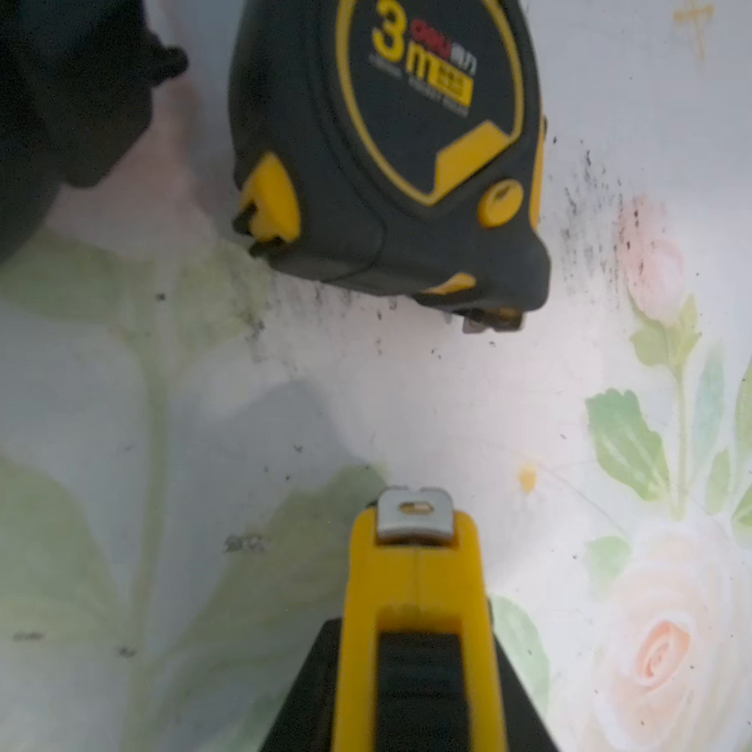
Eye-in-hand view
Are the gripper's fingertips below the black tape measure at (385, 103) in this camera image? Yes.
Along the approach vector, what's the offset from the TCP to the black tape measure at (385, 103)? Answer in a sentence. Along the gripper's pointing direction, the black tape measure at (385, 103) lies ahead of the fingertips by 0.018 m.
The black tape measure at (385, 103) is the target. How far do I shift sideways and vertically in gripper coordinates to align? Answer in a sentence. The sideways and vertical offset from the gripper's axis to the black tape measure at (385, 103) is 0.002 m to the left and 0.096 m up.
